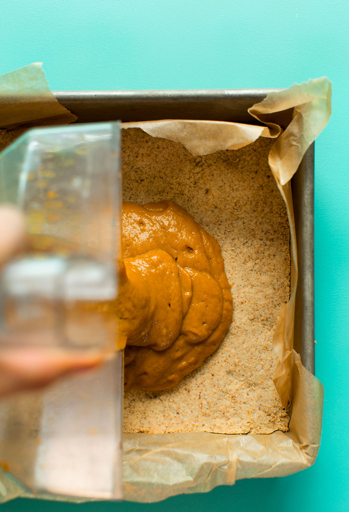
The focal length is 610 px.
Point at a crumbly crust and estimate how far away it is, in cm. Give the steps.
Location: (249, 272)
Edge pixels: (212, 155), (229, 431)
Size in pixels = √((229 − 212)² + (431 − 155)²) = 277 px
Real size ≈ 17.3 cm
Depth = focal length × real size ÷ size in pixels = 610 × 17.3 ÷ 277 = 38.1 cm
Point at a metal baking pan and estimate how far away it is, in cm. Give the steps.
Location: (221, 111)
Edge pixels: (147, 91), (313, 373)
Size in pixels = √((313 − 147)² + (373 − 91)²) = 327 px
Real size ≈ 18.5 cm
Depth = focal length × real size ÷ size in pixels = 610 × 18.5 ÷ 327 = 34.5 cm
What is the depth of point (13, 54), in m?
0.398
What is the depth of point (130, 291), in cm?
31.2
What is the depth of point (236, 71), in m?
0.389
